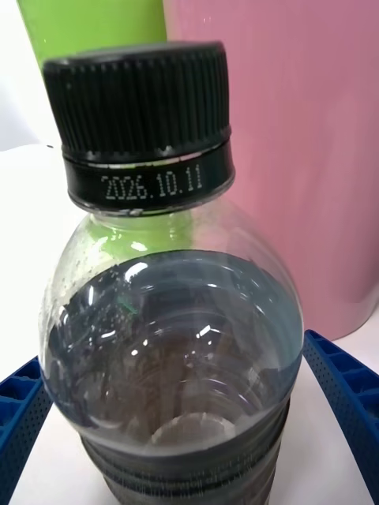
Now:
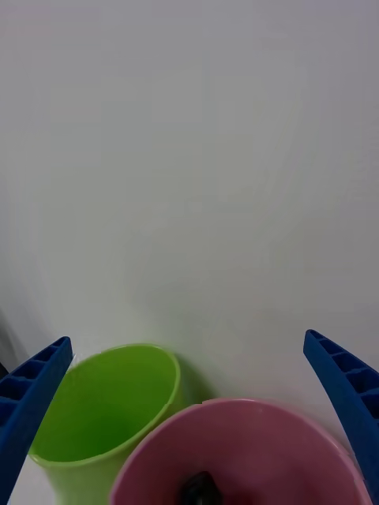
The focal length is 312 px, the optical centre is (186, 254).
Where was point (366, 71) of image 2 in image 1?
out of view
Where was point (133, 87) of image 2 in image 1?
out of view
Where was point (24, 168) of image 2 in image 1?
out of view
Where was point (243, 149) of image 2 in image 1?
out of view
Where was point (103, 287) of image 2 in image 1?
out of view
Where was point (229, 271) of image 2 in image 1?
out of view
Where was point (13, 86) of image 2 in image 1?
out of view
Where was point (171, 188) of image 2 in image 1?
out of view
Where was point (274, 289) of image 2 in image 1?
out of view
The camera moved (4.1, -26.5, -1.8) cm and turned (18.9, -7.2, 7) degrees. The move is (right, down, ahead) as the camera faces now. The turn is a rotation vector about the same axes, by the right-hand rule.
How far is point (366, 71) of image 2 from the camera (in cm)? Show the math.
Same point in image 1: out of view, so can't triangulate
Depth: about 14.6 cm
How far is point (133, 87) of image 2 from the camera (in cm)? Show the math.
Same point in image 1: out of view, so can't triangulate
Depth: about 25.8 cm
